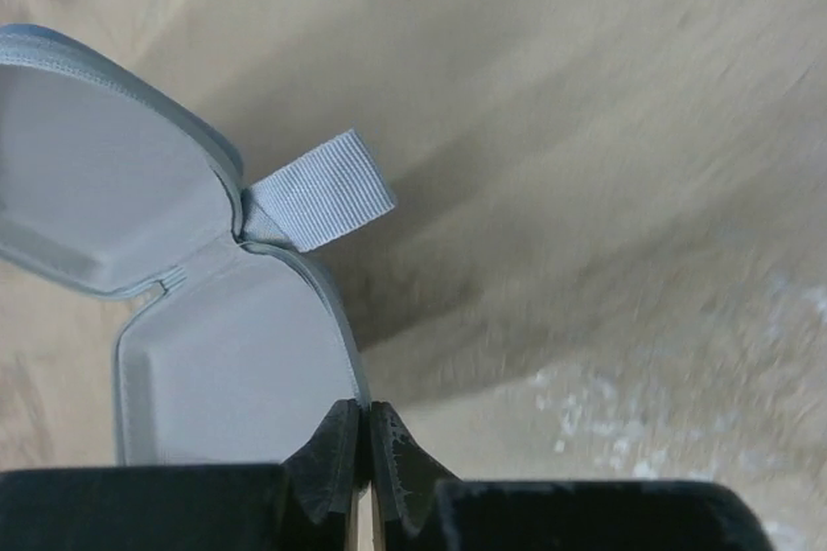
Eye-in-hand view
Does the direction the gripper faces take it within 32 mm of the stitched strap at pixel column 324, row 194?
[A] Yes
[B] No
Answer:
B
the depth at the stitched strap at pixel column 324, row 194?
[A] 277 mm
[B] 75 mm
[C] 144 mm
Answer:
C
